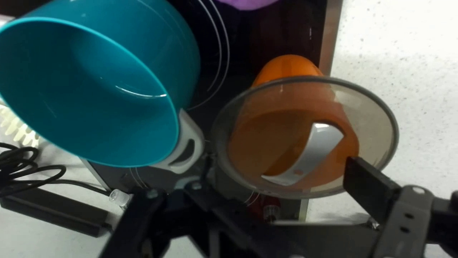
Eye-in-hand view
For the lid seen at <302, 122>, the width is 4.2 inches.
